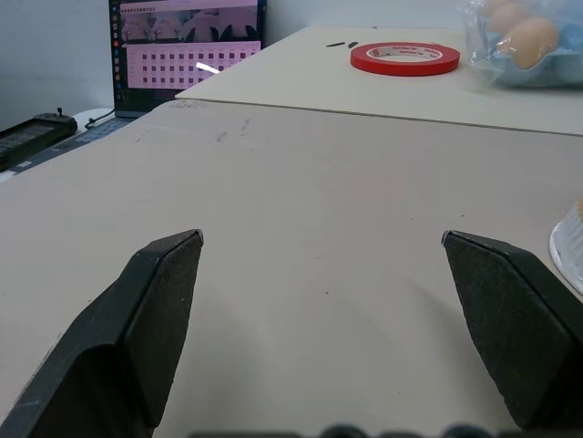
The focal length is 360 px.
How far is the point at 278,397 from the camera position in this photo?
0.10 meters

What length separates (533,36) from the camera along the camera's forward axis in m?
0.31

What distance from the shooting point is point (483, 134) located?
25.8 centimetres

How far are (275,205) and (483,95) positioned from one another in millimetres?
257

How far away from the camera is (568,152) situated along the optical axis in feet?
0.76

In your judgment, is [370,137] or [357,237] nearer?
[357,237]

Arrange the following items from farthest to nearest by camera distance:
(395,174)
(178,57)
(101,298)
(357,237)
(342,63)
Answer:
(178,57) > (342,63) > (395,174) > (357,237) > (101,298)

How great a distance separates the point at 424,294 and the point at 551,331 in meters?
0.07

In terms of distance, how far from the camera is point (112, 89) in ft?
3.04

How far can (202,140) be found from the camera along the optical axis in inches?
10.33

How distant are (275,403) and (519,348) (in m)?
0.07

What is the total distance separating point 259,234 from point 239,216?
0.02 m

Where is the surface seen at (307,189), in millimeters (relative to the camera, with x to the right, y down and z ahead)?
(8, -17, 200)

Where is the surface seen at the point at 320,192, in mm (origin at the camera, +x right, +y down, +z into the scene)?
(15, -15, 198)

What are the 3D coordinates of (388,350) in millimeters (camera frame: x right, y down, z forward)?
(31, 42, 115)

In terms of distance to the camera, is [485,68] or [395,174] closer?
[395,174]

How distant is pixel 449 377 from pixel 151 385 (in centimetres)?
8.5

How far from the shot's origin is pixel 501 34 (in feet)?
1.08

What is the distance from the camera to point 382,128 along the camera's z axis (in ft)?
0.90

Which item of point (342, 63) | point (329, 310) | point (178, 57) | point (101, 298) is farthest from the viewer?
point (178, 57)

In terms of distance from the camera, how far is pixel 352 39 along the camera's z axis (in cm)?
57.3

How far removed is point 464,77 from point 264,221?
1.052ft

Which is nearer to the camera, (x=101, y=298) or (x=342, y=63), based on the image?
(x=101, y=298)
